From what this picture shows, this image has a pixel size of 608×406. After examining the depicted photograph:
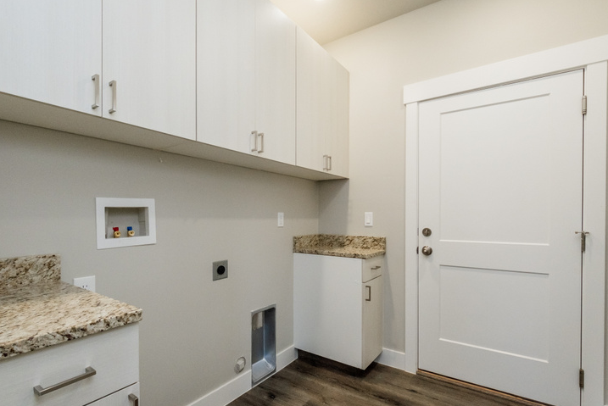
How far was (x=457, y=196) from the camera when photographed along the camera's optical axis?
217cm

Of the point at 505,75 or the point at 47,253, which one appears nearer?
the point at 47,253

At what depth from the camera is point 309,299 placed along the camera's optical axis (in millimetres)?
2427

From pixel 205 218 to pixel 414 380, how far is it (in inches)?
71.6

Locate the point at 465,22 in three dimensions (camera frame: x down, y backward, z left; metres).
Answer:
(-1.22, -2.22, -1.10)

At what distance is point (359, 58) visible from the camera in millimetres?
2659

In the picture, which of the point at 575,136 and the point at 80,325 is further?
the point at 575,136

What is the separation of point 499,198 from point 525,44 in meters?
0.96

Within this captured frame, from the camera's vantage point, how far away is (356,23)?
8.45 ft

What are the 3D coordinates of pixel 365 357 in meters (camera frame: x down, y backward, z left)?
(1.10, -2.19, -0.44)

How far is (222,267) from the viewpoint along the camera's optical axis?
1903 millimetres

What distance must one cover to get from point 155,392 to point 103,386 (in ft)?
2.62

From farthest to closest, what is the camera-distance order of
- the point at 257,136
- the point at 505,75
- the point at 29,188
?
the point at 505,75
the point at 257,136
the point at 29,188

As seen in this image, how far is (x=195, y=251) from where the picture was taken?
1.77 meters

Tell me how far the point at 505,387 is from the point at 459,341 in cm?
36

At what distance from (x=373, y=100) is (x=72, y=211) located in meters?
2.15

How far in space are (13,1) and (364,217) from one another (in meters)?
2.23

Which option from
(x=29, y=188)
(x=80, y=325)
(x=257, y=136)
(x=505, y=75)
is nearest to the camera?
(x=80, y=325)

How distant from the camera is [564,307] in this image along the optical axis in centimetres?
183

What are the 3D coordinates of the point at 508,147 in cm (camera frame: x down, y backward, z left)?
(-35, -204, -130)

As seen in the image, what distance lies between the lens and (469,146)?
7.06 feet

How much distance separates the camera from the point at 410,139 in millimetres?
2349
